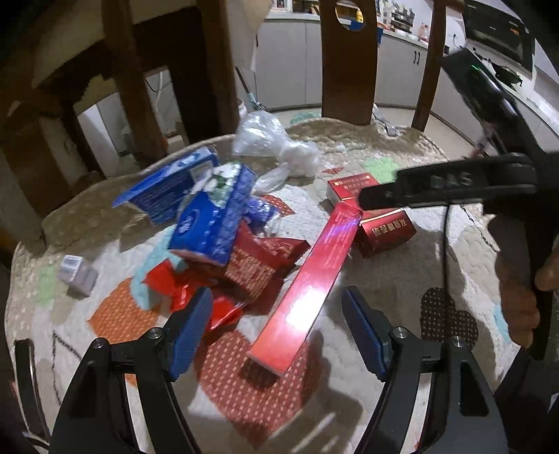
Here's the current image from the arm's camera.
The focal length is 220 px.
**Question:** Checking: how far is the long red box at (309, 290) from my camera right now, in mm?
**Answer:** 124 millimeters.

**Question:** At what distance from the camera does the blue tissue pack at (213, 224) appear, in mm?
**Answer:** 131 millimeters.

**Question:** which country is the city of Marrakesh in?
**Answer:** Marrakesh is in Morocco.

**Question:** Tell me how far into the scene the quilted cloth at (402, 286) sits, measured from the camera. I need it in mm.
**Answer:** 167 millimeters.

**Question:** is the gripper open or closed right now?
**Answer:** The gripper is open, with a gap between its two fingers.

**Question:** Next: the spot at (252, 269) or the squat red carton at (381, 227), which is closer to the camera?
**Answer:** The spot at (252, 269).

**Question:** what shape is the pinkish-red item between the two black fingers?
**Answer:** Long, narrow and rectangular.

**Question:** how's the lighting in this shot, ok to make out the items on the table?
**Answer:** Yes, the scene is bright enough to see the items on the table clearly.

